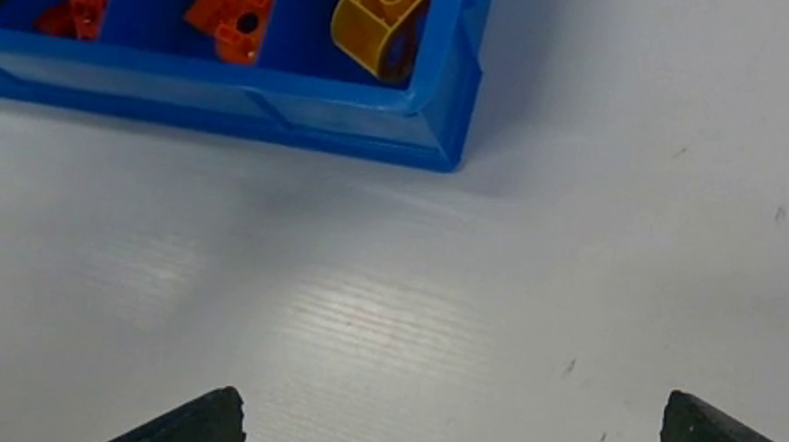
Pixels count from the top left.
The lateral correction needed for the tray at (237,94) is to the left.
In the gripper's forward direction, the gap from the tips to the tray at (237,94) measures 20.3 cm.
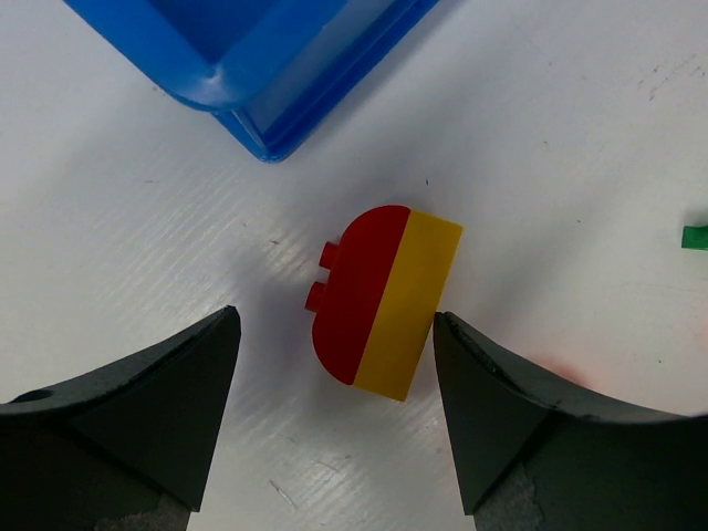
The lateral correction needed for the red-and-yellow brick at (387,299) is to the right.
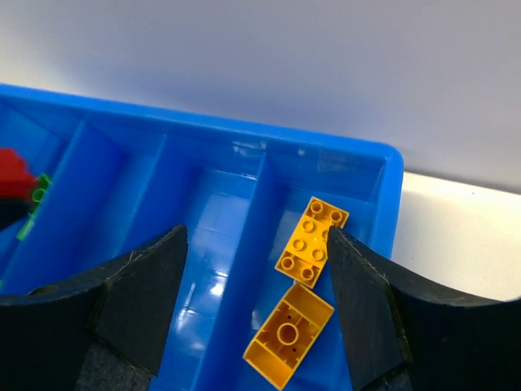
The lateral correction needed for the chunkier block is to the right.
